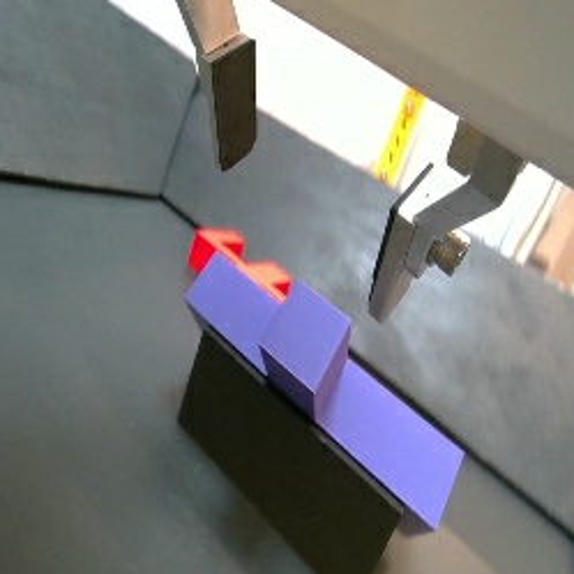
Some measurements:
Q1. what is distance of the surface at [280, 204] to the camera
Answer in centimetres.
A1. around 49.7 cm

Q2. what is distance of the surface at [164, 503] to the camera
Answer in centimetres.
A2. around 16.8 cm

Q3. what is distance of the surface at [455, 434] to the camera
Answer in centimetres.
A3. around 36.2 cm

